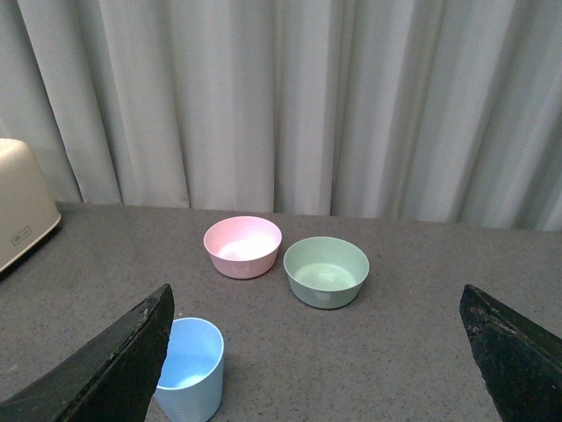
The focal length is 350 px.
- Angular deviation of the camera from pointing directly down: 60 deg
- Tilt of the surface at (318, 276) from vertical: 84 deg
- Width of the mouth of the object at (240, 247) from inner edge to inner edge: 4.5 inches
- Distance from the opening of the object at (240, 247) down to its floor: 1.7 inches
